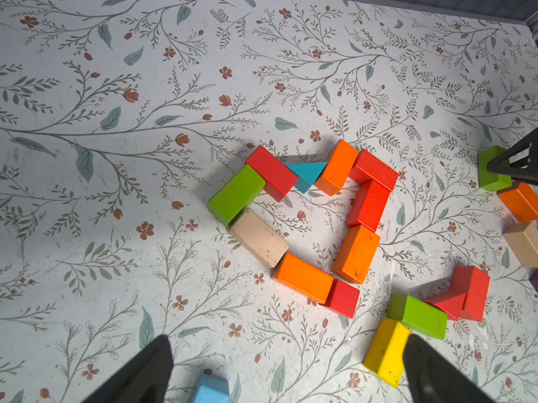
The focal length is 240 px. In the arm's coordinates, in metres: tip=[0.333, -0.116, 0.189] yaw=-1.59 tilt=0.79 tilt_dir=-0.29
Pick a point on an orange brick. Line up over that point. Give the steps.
Orange brick: pixel (361, 243)
Spot straight below the gripper: (243, 308)
Error right in the picture ≈ 0.131 m
Error up in the picture ≈ 0.066 m
Picture right, in the arm's axes = (cos(yaw), sin(yaw)) = (cos(-1.59), sin(-1.59)) = (-0.019, -1.000)
Picture up, in the arm's axes = (-sin(yaw), cos(yaw)) = (1.000, -0.019)
Move = error right × picture right + error up × picture up = 0.131 × (-0.019, -1.000) + 0.066 × (1.000, -0.019) = (0.064, -0.132) m
Target = tip + move = (0.333, -0.116) + (0.064, -0.132) = (0.397, -0.248) m
Distance to move = √(0.064² + (-0.132)²) = 0.147 m
Lined up before moving (within 0.02 m)? 0.147 ≥ 0.02, so no
